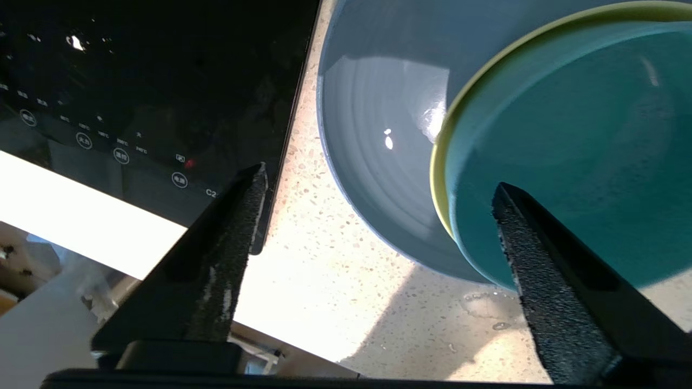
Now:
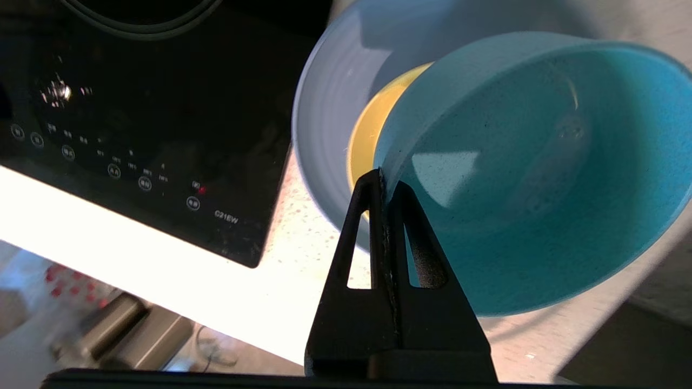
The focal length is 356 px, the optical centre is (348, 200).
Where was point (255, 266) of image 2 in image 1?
[258, 252]
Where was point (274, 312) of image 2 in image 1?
[282, 300]
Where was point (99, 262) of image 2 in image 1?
[88, 241]
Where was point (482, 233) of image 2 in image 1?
hidden
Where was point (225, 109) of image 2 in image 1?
[206, 61]
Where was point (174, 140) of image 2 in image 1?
[148, 102]
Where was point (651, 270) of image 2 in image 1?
out of view
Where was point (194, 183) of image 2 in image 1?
[178, 157]
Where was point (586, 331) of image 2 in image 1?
hidden
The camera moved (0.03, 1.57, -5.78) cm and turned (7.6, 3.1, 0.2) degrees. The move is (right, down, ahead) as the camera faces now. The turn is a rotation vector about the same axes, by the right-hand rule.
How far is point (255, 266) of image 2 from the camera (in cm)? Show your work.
Same point in image 1: (258, 252)
Lens distortion: small
With the camera's turn undone = (258, 252) rotated by (-7.6, -3.1, -0.2) degrees = (234, 303)
Parallax in y = 303 − 266 = 37 px
Pixels from centre = 303 − 200 = 103 px
Depth = (focal length × move down − pixels from centre × move ahead) / parallax = (356 × 1.57 − 103 × (-5.78)) / 37 = (558.92 − (-595.34)) / 37 = 1154.26 / 37 = 31.2 cm
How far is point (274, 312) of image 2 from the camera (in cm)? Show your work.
Same point in image 1: (282, 300)
Lens distortion: small
With the camera's turn undone = (282, 300) rotated by (-7.6, -3.1, -0.2) degrees = (259, 355)
Parallax in y = 355 − 312 = 43 px
Pixels from centre = 355 − 200 = 155 px
Depth = (focal length × move down − pixels from centre × move ahead) / parallax = (356 × 1.57 − 155 × (-5.78)) / 43 = (558.92 − (-895.9)) / 43 = 1454.82 / 43 = 33.8 cm
